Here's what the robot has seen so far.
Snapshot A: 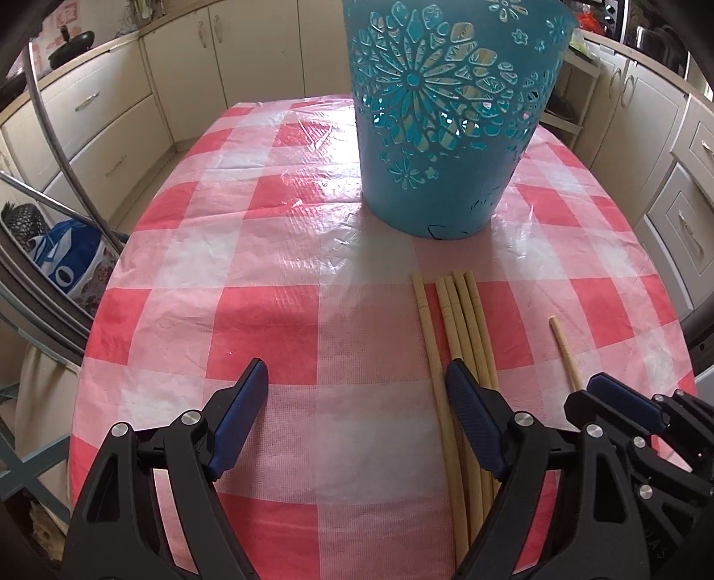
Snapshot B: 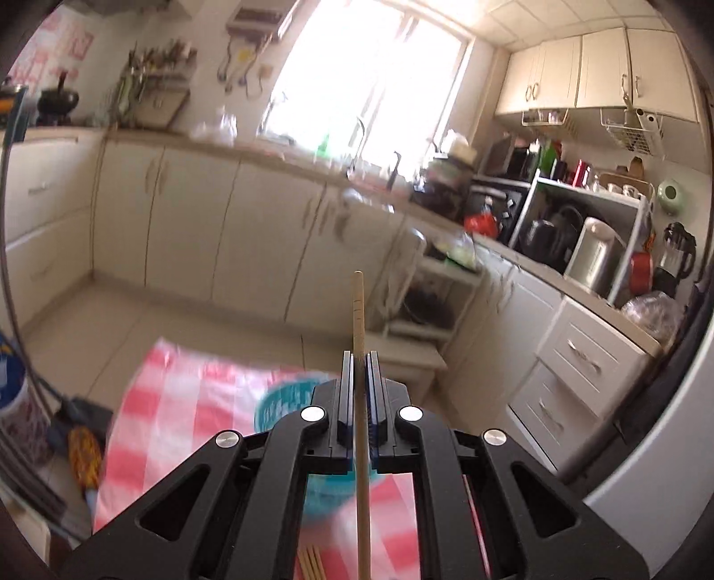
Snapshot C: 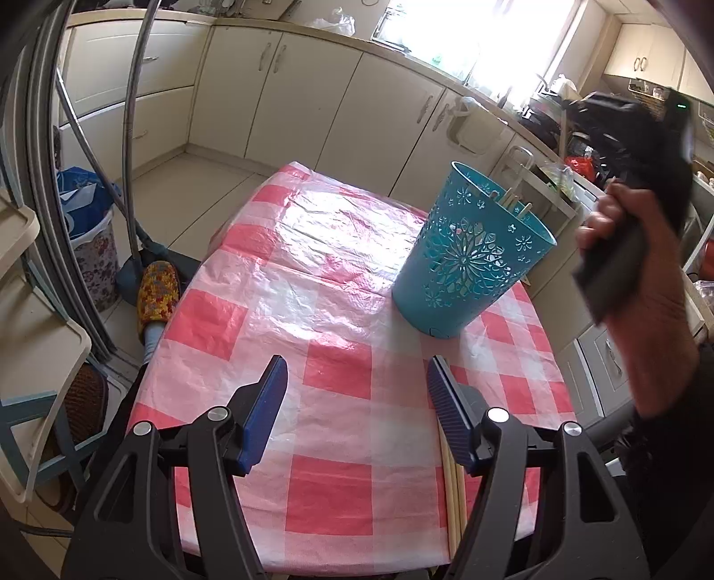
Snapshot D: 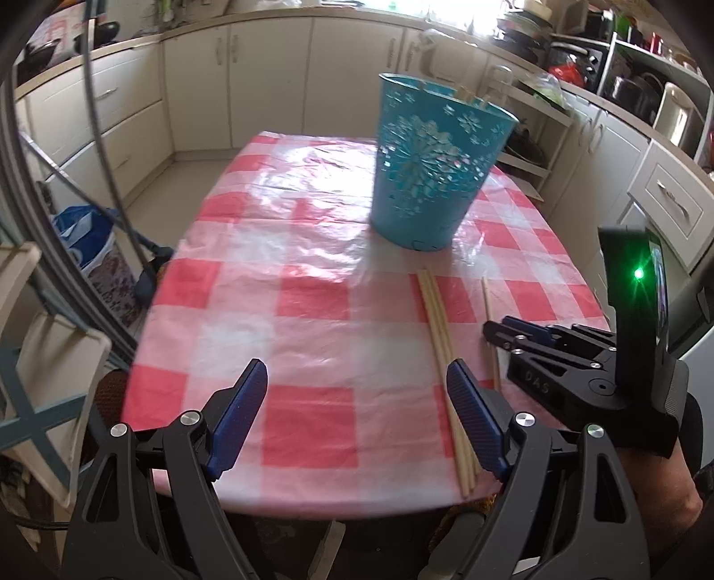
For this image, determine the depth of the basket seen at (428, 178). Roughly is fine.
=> Roughly 8 in.
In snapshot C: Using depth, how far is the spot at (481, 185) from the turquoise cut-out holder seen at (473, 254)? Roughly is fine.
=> That's roughly 5 in.
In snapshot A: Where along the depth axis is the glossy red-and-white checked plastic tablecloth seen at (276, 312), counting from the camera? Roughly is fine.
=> 5 in, roughly.
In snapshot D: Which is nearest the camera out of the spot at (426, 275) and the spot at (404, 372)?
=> Going with the spot at (404, 372).
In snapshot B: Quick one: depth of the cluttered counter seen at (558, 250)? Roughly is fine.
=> I'd say 39 in.
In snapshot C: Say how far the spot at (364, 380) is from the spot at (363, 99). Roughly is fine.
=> Best guess: 45 in.
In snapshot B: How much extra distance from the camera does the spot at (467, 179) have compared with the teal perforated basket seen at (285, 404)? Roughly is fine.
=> 53 in behind.
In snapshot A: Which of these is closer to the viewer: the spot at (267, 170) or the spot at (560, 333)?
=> The closer one is the spot at (560, 333).
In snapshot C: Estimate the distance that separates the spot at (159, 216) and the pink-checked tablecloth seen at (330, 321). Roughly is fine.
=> About 38 in.
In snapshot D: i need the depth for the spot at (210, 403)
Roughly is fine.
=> I'd say 3 in.
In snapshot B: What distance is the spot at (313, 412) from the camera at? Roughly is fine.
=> The depth is 3 in.
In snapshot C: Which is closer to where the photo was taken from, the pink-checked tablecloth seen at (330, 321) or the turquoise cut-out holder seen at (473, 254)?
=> The turquoise cut-out holder sits closer.
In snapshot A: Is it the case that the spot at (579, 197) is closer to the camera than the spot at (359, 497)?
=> nope
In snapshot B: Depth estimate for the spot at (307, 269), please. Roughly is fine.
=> The depth is 47 in.
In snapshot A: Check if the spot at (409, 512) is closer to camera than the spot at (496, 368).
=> yep
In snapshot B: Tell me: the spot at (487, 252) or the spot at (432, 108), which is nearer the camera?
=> The spot at (487, 252), it seems.
